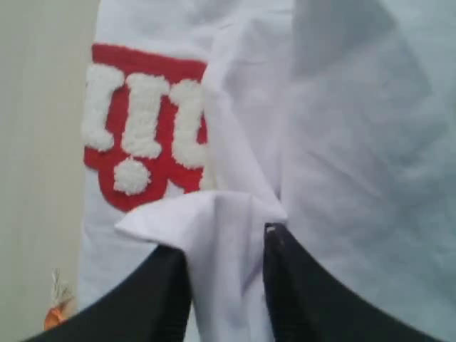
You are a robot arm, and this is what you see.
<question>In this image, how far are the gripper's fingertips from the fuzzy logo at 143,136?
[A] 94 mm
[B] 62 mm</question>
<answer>A</answer>
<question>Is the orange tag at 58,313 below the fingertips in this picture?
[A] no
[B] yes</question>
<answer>B</answer>
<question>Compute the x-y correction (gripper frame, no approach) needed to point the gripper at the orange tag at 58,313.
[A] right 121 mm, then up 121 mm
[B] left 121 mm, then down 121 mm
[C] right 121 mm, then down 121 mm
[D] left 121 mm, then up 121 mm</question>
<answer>B</answer>
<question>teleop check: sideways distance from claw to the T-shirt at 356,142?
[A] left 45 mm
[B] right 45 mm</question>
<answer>B</answer>
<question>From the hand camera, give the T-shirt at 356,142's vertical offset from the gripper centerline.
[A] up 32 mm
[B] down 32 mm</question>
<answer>A</answer>
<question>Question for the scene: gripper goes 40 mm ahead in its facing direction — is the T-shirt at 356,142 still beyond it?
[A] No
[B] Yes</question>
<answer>A</answer>
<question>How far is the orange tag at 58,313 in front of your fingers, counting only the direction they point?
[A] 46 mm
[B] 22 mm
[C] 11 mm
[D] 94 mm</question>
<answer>D</answer>
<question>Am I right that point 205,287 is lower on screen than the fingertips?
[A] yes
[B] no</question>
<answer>A</answer>
